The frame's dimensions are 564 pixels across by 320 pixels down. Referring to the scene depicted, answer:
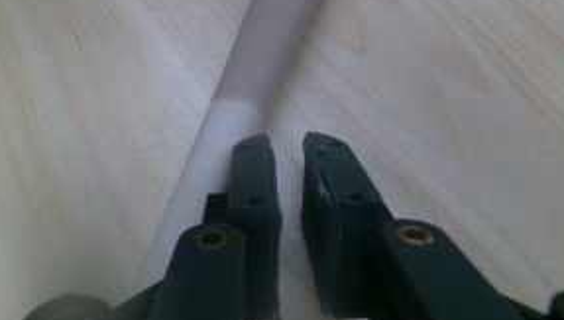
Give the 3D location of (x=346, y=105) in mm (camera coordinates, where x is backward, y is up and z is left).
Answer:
(-127, 16, -19)

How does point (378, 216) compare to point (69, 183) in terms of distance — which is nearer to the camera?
point (378, 216)

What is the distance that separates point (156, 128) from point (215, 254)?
68mm

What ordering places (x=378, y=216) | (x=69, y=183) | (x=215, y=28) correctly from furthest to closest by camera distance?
(x=215, y=28) > (x=69, y=183) > (x=378, y=216)

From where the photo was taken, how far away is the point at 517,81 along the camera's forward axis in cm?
13.1

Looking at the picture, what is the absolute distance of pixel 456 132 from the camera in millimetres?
124

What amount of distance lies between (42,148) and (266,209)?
0.270ft

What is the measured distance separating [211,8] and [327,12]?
0.038 m

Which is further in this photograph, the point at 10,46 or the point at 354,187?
the point at 10,46

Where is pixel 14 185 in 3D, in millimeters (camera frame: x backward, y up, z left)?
(-114, -7, 75)

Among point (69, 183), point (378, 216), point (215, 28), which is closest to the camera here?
point (378, 216)

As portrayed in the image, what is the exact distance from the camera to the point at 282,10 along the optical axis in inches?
4.46

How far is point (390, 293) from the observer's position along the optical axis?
7.0 cm

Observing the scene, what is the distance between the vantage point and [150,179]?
0.116 metres

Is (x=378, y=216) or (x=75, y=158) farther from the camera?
(x=75, y=158)

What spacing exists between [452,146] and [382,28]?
0.044 meters

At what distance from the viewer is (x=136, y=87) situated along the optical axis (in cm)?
12.7

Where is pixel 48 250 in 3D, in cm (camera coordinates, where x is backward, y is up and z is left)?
(-10.8, -2.4, 6.1)

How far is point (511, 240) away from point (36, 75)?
0.472ft

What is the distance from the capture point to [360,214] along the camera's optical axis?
74 mm

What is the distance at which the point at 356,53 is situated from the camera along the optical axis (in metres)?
0.134

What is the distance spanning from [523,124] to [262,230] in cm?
9.2

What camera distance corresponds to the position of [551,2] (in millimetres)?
143
